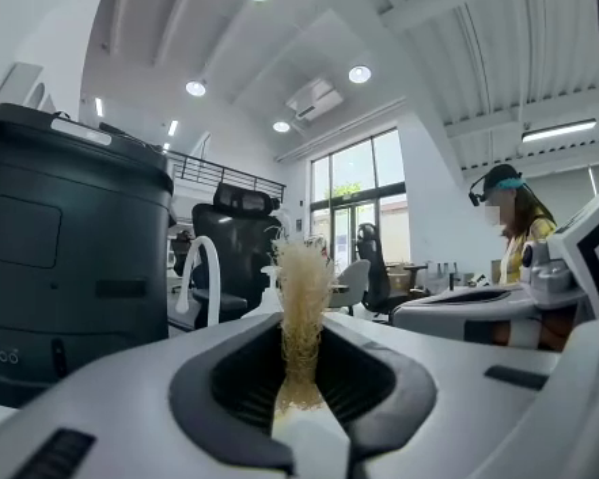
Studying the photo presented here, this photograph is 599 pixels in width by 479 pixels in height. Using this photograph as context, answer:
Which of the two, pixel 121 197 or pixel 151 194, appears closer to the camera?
pixel 121 197

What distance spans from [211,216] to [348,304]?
0.895 m

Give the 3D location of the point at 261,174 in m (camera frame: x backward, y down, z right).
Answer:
(-6.513, -2.167, -1.273)

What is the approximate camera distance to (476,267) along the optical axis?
10.974ft

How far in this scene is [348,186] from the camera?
5.687 m

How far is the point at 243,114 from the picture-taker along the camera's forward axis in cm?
533.8

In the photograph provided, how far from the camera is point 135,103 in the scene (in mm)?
3529

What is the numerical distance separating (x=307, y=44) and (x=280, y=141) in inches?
139.64

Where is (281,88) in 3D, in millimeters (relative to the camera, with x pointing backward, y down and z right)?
(-4346, -3806, -438)

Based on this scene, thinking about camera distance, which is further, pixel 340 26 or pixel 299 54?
pixel 299 54

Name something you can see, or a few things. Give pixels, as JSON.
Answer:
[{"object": "person", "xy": [519, 228]}]

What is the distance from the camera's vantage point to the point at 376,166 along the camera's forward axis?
5048 mm

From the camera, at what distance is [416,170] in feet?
13.689

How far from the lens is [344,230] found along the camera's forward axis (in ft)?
19.037

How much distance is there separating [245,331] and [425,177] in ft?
16.635

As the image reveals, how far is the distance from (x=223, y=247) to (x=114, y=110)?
224.40 inches

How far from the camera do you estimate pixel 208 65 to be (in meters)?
3.485
